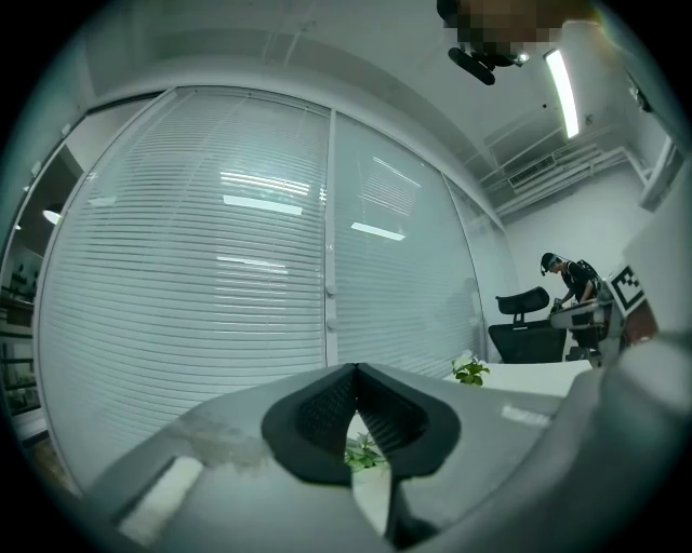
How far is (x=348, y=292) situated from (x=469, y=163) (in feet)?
10.658

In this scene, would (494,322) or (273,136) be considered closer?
(273,136)

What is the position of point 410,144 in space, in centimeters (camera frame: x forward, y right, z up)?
(117.3, 56.1, 120.5)

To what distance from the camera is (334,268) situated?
1.631 feet

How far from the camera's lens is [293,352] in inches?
15.56

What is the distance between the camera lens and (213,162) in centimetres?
40.6

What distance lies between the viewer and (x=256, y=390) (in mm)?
65

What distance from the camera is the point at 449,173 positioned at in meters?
1.423

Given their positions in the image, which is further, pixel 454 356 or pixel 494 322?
pixel 494 322

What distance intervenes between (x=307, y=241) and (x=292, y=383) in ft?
1.518

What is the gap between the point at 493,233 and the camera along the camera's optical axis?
1.691m

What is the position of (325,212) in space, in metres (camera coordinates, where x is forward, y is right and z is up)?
(0.542, -0.076, 0.229)

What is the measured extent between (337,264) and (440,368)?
25.69 inches

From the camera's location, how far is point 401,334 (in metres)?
0.567

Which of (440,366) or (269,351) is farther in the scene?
(440,366)

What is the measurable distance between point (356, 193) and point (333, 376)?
0.697 m

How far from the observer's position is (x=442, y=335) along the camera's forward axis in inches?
26.67
